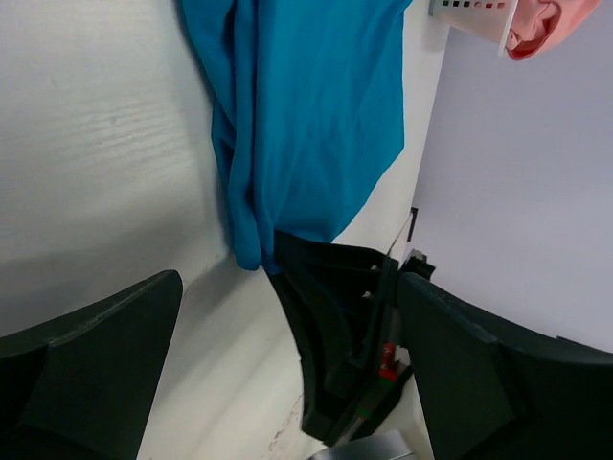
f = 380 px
If you measured straight from the spot at pixel (389, 392) to the pink cloth at pixel (541, 24) with a ruler, what would you get?
50.5 cm.
Say the depth of the teal shirt at pixel (306, 125).
22.3 cm.
Checking: how far is the pink cloth at pixel (541, 24) from my camera right now?
44.9 cm.
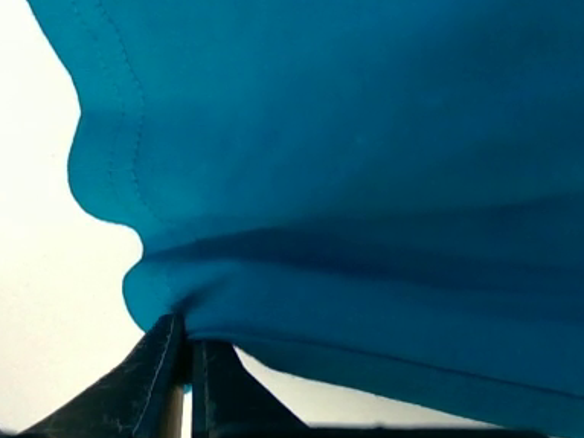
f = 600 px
If you measured straight from the spot at pixel (438, 147) to the bunched cloth at pixel (403, 113) with a ruler, what would you get?
0.9 cm.
Say the depth of the bunched cloth at pixel (403, 113).
11.7 cm.
Checking: how far is the spot at pixel (438, 147) from my camera right now?
11.7 cm.
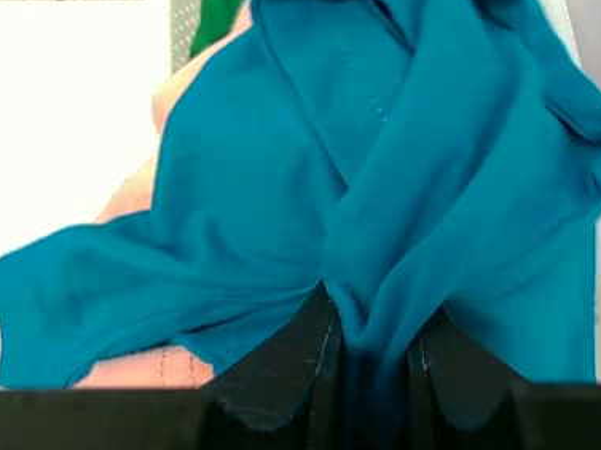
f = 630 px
If you measured straight from the spot at pixel (279, 157) to the spot at pixel (557, 331) with a ruler, what would you get?
7.3 cm.
Say the depth of the teal-blue t-shirt at pixel (412, 134).
12.2 cm.
Checking: how far is the spot at pixel (278, 299) from my camera right now?
13.5 cm.
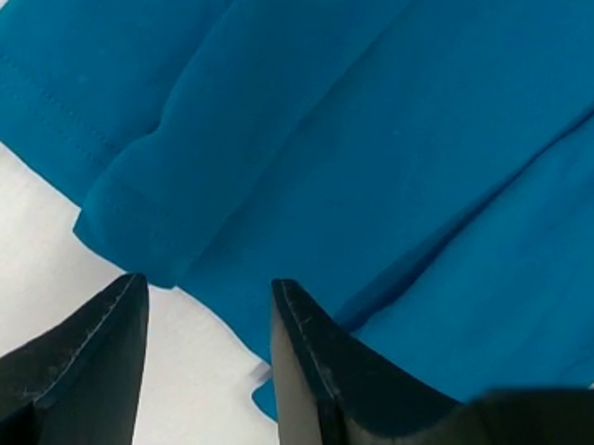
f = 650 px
If you measured straight from the teal cloth at pixel (452, 58) to the spot at pixel (182, 100) with a ruler, what would you get?
8.0 cm.
Say the depth of the teal cloth at pixel (452, 58).
19.3 cm.
Checking: how far is the spot at pixel (159, 399) from my camera right now?
23.8 cm.
